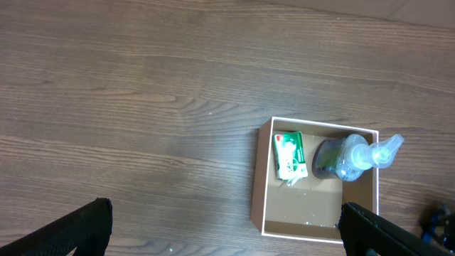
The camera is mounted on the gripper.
Q1. how far ahead along the gripper direction is the green Dettol soap pack
A1. 31.6 cm

Q2. Which way must you shift to be aligned with the bottle: left or right?
A2. Right

Q3. Approach-axis distance from fingertips to the bottle, please.
A3. 24.4 cm

Q4. is the gripper right of the green Dettol soap pack
A4. No

